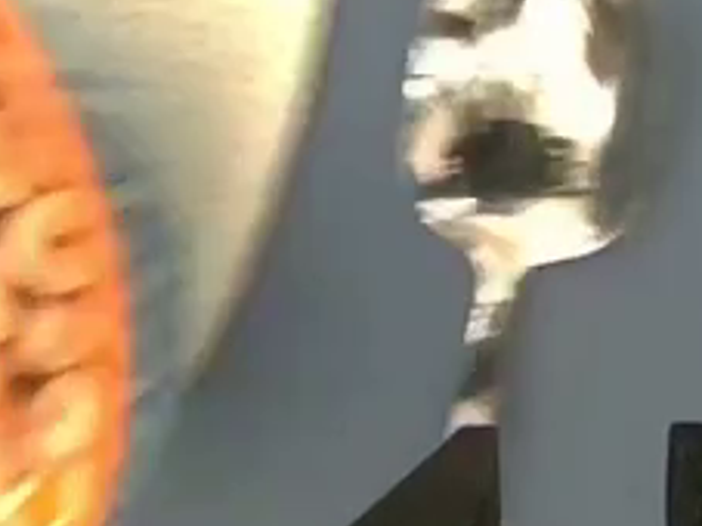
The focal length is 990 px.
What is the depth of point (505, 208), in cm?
17.3
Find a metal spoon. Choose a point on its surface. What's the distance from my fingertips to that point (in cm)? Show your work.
Where the fingertips would meet: pixel (577, 453), depth ~ 10.9 cm
Metal spoon: pixel (527, 81), depth ~ 16.6 cm
Ahead = object depth - fingertip depth = 16.6 - 10.9 = 5.7 cm
Right of the fingertips ~ -0.3 cm
Down from the fingertips ~ -5.3 cm
Total distance = sqrt(ahead**2 + right**2 + down**2) = sqrt(5.7**2 + (-0.3)**2 + (-5.3)**2) = 7.8 cm
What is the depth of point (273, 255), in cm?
18.6
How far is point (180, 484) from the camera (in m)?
0.200
